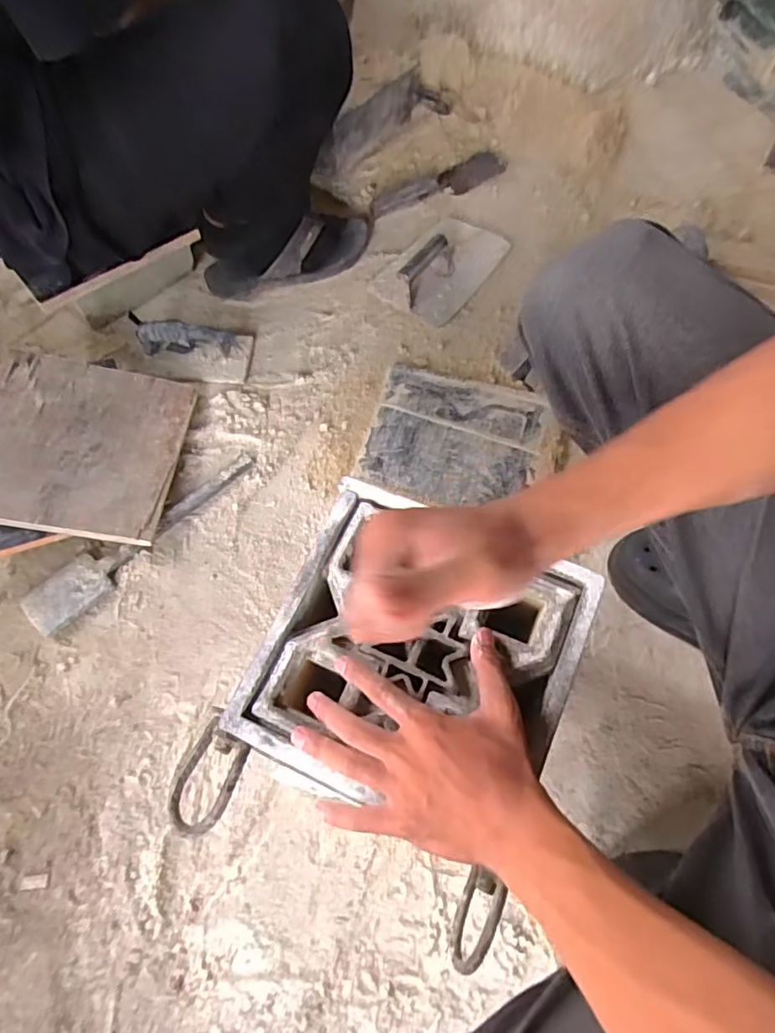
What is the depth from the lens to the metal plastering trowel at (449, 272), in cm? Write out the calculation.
Edge pixels: (474, 225), (401, 311)
Actual size parallel to the image plane: about 17.6 cm
Size in pixels = sqrt((474 - 401)^2 + (311 - 225)^2) = 113 px
Focal length: about 590 px
Depth = focal length * actual size / size in pixels = 590 * 17.6 / 113 = 91.9 cm
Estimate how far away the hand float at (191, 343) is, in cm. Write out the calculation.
Edge pixels: (128, 318), (254, 344)
Actual size parallel to the image plane: about 18.7 cm
Size in pixels = sqrt((254 - 128)^2 + (344 - 318)^2) = 129 px
Depth = focal length * actual size / size in pixels = 590 * 18.7 / 129 = 85.5 cm
